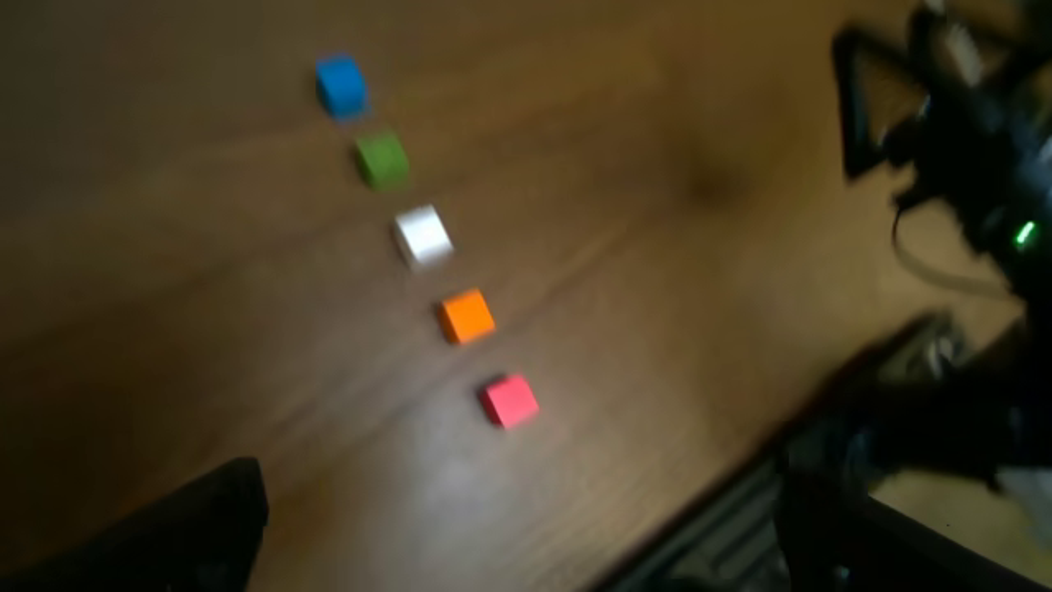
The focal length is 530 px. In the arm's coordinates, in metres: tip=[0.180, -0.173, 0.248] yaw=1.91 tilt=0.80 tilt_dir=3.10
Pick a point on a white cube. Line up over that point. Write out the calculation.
White cube: at (421, 235)
Spot straight below the gripper: (392, 452)
Gap right in the image ≈ 0.005 m
Gap up in the image ≈ 0.138 m
Image right, in the arm's axes = (cos(yaw), sin(yaw)) = (cos(1.91), sin(1.91)) = (-0.333, 0.943)
Image up, in the arm's axes = (-sin(yaw), cos(yaw)) = (-0.943, -0.333)
Move = gap right * image right + gap up * image up = 0.005 * (-0.333, 0.943) + 0.138 * (-0.943, -0.333) = (-0.132, -0.041) m
Target = tip + move = (0.180, -0.173) + (-0.132, -0.041) = (0.048, -0.214) m
Distance to move = sqrt((-0.132)^2 + (-0.041)^2) = 0.138 m
Lined up before the move (within 0.02 m)? 0.138 >= 0.02, so no
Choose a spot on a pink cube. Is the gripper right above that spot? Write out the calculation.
Pink cube: at (510, 402)
Spot straight below the gripper: (392, 452)
Gap right in the image ≈ 0.069 m
Gap up in the image ≈ 0.033 m
Image right, in the arm's axes = (cos(yaw), sin(yaw)) = (cos(1.91), sin(1.91)) = (-0.333, 0.943)
Image up, in the arm's axes = (-sin(yaw), cos(yaw)) = (-0.943, -0.333)
Move = gap right * image right + gap up * image up = 0.069 * (-0.333, 0.943) + 0.033 * (-0.943, -0.333) = (-0.054, 0.054) m
Target = tip + move = (0.180, -0.173) + (-0.054, 0.054) = (0.126, -0.119) m
Distance to move = sqrt((-0.054)^2 + 0.054^2) = 0.076 m
Lined up (within 0.02 m)? 0.076 >= 0.02, so no
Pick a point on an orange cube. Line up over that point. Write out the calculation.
Orange cube: at (466, 311)
Spot straight below the gripper: (392, 452)
Gap right in the image ≈ 0.037 m
Gap up in the image ≈ 0.089 m
Image right, in the arm's axes = (cos(yaw), sin(yaw)) = (cos(1.91), sin(1.91)) = (-0.333, 0.943)
Image up, in the arm's axes = (-sin(yaw), cos(yaw)) = (-0.943, -0.333)
Move = gap right * image right + gap up * image up = 0.037 * (-0.333, 0.943) + 0.089 * (-0.943, -0.333) = (-0.096, 0.005) m
Target = tip + move = (0.180, -0.173) + (-0.096, 0.005) = (0.084, -0.168) m
Distance to move = sqrt((-0.096)^2 + 0.005^2) = 0.096 m
Lined up before the move (within 0.02 m)? 0.096 >= 0.02, so no
